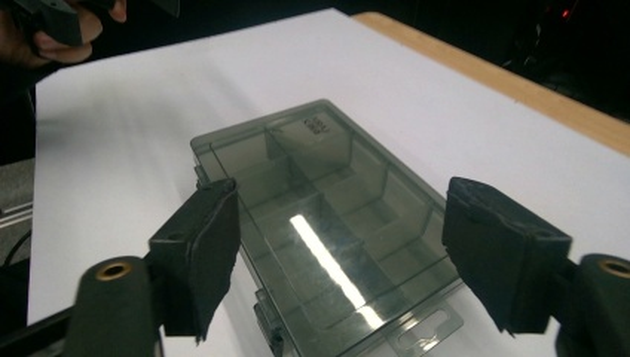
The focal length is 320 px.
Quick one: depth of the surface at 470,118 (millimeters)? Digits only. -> 364
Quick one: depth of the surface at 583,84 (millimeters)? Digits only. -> 1556
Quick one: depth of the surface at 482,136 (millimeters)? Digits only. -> 341
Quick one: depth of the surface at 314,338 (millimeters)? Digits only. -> 151
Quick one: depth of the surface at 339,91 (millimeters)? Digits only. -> 409
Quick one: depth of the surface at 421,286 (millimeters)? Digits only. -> 174
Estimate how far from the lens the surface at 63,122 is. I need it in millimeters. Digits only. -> 367
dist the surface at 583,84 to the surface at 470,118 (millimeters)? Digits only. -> 1687
